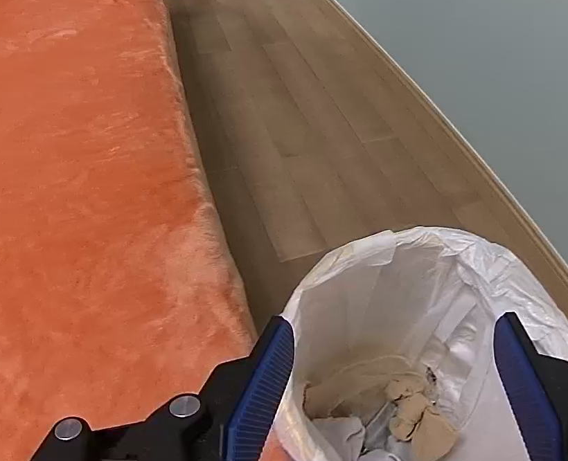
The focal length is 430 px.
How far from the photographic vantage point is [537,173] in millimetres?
914

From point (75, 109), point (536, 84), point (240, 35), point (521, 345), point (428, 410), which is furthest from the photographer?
point (240, 35)

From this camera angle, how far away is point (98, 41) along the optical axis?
0.571 metres

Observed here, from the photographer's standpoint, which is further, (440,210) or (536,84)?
(440,210)

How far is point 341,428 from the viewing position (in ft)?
1.338

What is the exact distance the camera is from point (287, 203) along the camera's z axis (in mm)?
1039

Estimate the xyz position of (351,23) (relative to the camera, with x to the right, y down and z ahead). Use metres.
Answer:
(0.235, -0.822, 1.541)

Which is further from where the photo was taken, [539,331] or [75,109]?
[75,109]

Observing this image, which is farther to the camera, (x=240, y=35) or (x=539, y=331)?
(x=240, y=35)

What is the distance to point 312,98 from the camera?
130.4 centimetres

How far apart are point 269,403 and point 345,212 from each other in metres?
0.957

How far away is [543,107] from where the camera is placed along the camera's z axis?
2.742 feet

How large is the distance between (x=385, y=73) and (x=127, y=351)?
1.336m

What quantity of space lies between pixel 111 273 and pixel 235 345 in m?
0.123

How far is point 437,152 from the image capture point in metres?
1.191

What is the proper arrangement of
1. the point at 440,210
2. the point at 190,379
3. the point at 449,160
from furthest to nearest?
the point at 449,160
the point at 440,210
the point at 190,379

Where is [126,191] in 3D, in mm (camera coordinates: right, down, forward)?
(-158, -36, 403)

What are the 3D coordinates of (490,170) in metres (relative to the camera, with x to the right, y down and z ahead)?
(0.563, -0.165, 1.067)

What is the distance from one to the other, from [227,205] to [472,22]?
2.628ft

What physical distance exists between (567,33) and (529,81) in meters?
0.168

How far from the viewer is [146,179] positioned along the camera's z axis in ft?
1.360

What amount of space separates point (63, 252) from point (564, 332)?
44.6 centimetres

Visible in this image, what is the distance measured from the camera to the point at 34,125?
0.454 meters
